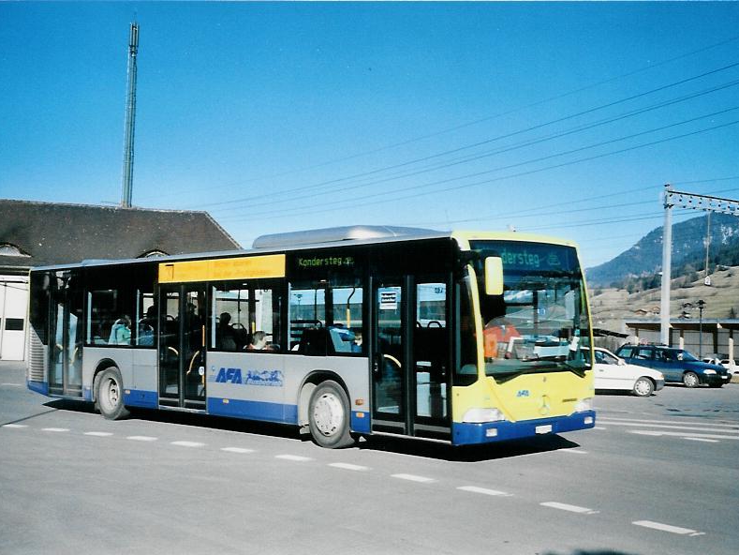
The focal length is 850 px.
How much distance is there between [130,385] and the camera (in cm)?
1711

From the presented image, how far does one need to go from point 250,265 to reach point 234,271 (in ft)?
1.57

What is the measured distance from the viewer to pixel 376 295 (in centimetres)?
1243

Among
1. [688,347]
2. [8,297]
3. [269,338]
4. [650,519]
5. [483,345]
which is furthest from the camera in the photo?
[688,347]

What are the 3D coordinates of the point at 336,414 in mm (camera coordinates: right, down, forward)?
(-498, 2088, 12953)

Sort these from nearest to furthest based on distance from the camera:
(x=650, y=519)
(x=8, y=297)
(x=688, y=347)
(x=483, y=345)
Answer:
(x=650, y=519) → (x=483, y=345) → (x=8, y=297) → (x=688, y=347)

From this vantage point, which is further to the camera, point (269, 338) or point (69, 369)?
point (69, 369)

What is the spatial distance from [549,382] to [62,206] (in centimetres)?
5569

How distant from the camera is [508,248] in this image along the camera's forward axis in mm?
11749

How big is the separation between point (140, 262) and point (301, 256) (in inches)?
192

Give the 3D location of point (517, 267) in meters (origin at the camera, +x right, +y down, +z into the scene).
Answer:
(2.04, -0.14, 11.74)

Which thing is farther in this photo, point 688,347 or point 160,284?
point 688,347

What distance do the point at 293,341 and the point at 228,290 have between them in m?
2.04

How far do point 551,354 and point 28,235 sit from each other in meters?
52.9

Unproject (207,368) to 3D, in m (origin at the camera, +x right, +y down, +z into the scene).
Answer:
(-2.92, 1.65, 15.36)

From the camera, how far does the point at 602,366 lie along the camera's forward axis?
28464 millimetres

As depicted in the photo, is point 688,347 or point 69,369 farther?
point 688,347

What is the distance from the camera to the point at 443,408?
1129 cm

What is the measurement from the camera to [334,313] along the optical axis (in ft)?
42.9

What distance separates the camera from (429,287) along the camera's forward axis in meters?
11.7

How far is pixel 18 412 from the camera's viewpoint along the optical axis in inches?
748

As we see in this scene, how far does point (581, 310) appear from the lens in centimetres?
1245

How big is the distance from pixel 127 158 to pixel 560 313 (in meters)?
58.4
